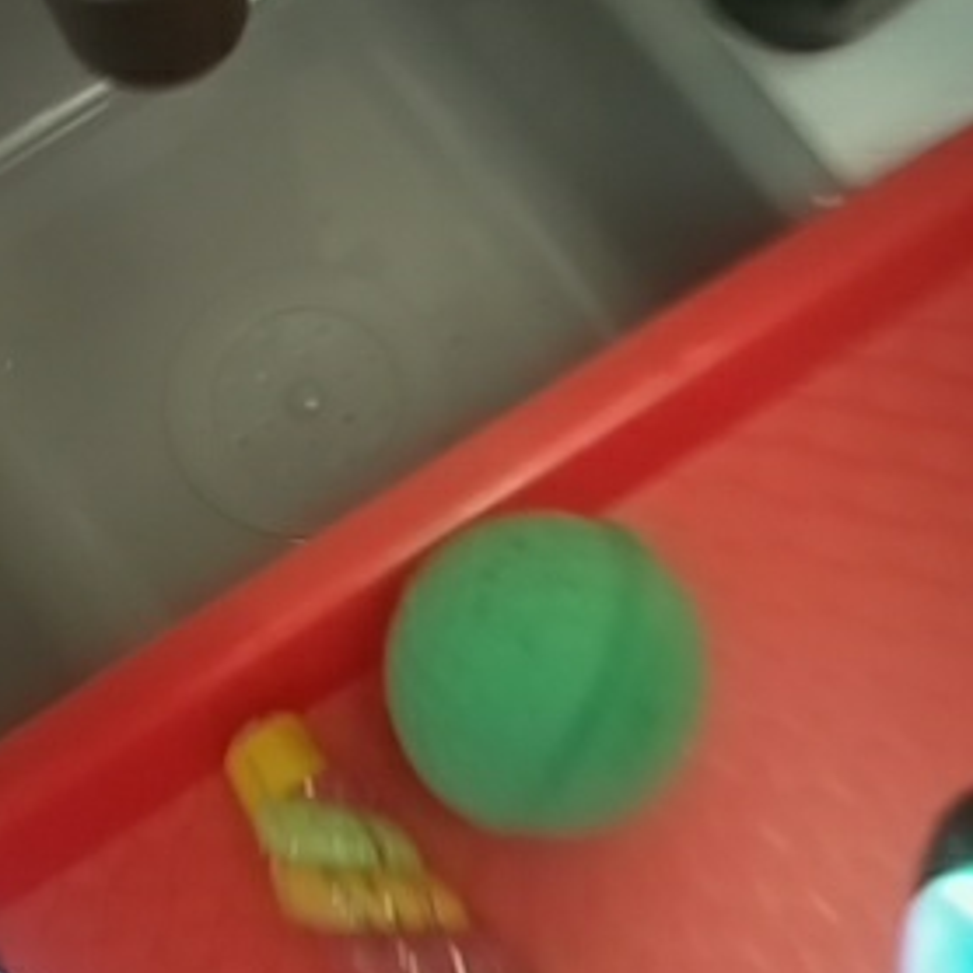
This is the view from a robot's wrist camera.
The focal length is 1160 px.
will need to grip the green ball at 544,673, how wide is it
Probably around 3.9 cm.

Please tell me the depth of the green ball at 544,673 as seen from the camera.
Roughly 13.5 cm from the viewpoint.

